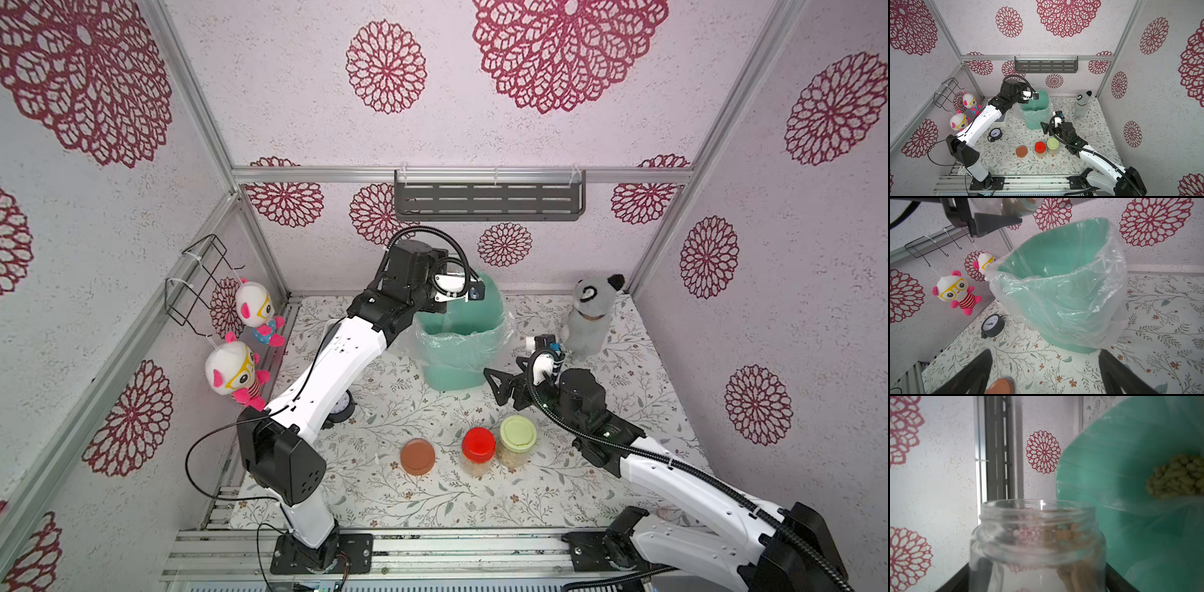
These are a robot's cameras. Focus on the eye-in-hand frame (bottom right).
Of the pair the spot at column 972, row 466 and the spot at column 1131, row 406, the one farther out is the spot at column 972, row 466.
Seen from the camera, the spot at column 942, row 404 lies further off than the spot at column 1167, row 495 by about 9.5 cm.
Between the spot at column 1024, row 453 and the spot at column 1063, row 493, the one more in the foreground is the spot at column 1063, row 493.
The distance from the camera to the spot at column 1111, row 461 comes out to 20.9 cm.
